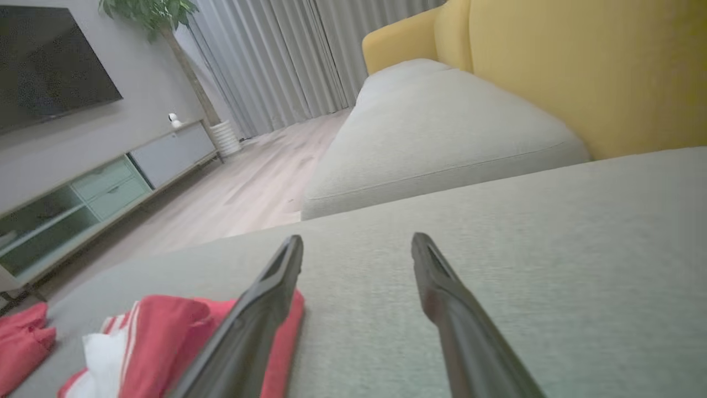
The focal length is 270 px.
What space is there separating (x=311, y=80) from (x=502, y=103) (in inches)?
127.16

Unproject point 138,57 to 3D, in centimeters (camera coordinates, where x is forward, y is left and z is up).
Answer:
(244.2, 200.9, 152.4)

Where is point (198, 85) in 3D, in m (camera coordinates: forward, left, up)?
(2.877, 1.670, 1.460)

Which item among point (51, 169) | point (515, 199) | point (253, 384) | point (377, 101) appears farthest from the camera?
point (51, 169)

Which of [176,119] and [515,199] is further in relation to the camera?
[176,119]

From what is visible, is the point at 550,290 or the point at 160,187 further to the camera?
the point at 160,187

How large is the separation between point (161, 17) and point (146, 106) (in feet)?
2.970

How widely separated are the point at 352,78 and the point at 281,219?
103.01 inches

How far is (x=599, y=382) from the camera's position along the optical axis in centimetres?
13.1

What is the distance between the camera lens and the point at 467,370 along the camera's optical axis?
0.061 metres

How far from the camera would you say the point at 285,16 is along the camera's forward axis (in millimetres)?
3014

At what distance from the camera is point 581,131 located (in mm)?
508

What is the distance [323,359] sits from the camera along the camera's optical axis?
0.611ft

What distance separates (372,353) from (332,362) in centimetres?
2.8

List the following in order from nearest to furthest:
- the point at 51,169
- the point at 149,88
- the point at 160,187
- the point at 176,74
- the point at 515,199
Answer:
the point at 515,199 < the point at 51,169 < the point at 160,187 < the point at 149,88 < the point at 176,74

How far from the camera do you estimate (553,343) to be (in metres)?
0.152

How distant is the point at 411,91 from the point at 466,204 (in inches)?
32.55

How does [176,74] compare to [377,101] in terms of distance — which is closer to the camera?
[377,101]

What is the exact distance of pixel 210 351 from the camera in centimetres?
6.2

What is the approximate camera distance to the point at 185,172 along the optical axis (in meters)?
2.405

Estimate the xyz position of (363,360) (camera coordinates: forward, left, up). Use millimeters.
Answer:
(177, -6, -90)

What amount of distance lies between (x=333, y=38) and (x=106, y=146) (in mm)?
2479

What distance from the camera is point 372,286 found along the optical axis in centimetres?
22.9
